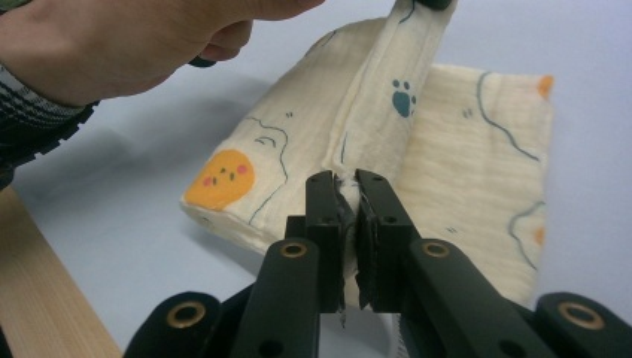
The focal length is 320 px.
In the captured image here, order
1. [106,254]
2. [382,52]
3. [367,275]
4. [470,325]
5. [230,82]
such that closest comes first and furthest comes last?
[470,325] → [367,275] → [382,52] → [106,254] → [230,82]

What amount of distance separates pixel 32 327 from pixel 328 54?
22.4cm

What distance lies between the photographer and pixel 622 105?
171 mm

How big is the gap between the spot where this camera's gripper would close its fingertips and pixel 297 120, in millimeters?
52

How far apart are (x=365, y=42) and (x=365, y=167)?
8.1 cm

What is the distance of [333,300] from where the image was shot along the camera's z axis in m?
0.080

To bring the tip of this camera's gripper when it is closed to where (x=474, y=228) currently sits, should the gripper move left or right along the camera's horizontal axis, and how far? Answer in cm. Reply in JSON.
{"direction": "right", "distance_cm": 6.5}

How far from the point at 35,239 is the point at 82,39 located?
15.3 cm

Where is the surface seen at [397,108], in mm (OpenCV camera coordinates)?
(32, -28, 126)

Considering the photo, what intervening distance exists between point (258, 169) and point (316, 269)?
3.09 inches

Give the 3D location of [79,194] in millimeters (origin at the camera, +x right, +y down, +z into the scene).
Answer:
(-166, 10, 227)

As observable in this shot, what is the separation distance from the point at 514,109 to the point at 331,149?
0.417 ft

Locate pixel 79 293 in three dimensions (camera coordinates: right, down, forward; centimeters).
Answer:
(-13.6, 6.6, 18.6)

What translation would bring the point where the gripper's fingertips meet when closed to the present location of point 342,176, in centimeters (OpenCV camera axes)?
(0.0, -0.9, -0.6)

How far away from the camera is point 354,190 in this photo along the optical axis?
98mm

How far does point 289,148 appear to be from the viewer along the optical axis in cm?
13.8

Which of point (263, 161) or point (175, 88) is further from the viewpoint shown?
point (175, 88)

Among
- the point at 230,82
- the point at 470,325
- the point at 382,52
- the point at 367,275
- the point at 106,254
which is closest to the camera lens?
the point at 470,325

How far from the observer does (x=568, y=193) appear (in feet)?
0.492

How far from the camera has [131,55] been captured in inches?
5.83

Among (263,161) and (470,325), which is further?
(263,161)

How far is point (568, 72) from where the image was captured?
0.192 metres

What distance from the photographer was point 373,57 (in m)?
0.132

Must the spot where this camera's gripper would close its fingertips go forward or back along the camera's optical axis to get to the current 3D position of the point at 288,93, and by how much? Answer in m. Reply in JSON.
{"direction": "forward", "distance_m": 0.050}

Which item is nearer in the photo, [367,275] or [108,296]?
[367,275]

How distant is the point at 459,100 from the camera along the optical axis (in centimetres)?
19.3

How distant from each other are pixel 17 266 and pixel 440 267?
0.870 feet
